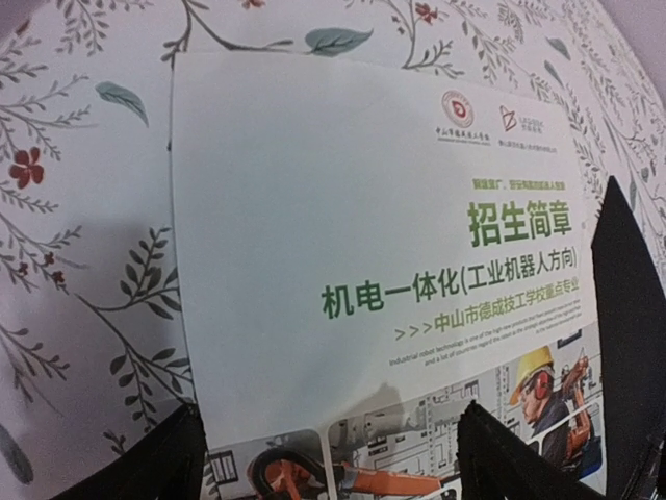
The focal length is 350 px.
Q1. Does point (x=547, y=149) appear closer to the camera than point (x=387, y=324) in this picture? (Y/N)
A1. N

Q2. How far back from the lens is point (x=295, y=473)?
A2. 103mm

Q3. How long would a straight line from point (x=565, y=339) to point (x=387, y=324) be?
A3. 115mm

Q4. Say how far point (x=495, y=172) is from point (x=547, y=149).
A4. 53mm

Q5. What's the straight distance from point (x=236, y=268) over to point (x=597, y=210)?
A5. 217mm

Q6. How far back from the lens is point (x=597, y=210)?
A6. 183mm

